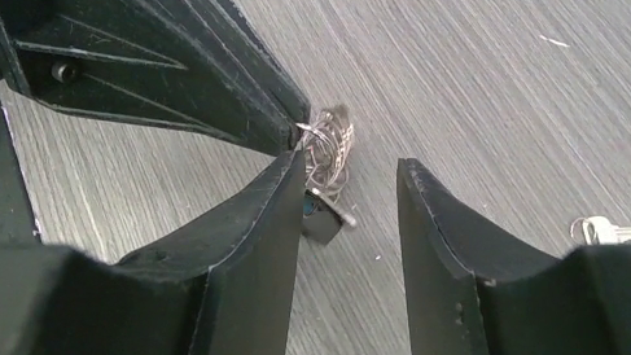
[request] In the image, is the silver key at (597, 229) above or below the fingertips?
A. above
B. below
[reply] B. below
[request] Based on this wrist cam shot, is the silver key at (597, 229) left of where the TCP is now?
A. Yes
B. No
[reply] B. No
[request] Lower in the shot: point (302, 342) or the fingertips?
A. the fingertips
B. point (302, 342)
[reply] B. point (302, 342)
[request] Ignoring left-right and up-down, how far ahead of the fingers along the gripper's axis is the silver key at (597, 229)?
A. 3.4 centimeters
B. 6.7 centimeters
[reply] B. 6.7 centimeters
